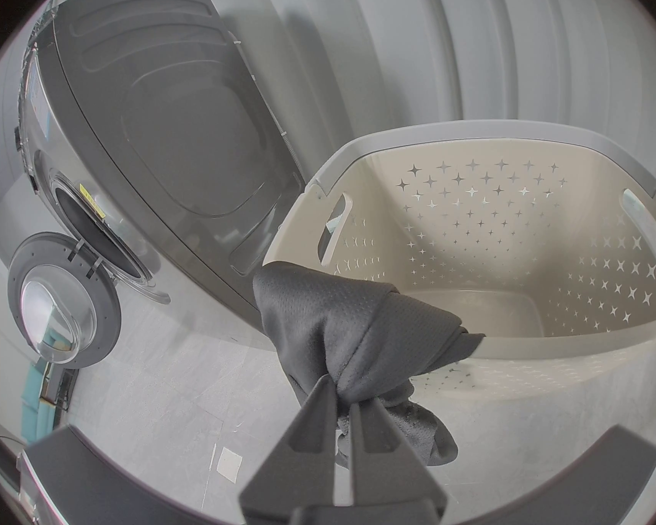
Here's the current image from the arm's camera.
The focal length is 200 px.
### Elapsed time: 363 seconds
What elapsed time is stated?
363 seconds

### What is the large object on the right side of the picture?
It is a beige plastic laundry basket with star-shaped holes.

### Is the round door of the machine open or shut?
The round door is open.

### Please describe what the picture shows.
A gripper holds a dark grey cloth in front of a beige laundry basket, with a grey front-loading laundry machine standing to the left.

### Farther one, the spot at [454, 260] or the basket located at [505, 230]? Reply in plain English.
It's the spot at [454, 260].

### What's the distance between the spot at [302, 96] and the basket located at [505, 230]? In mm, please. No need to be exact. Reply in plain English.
I get 625mm.

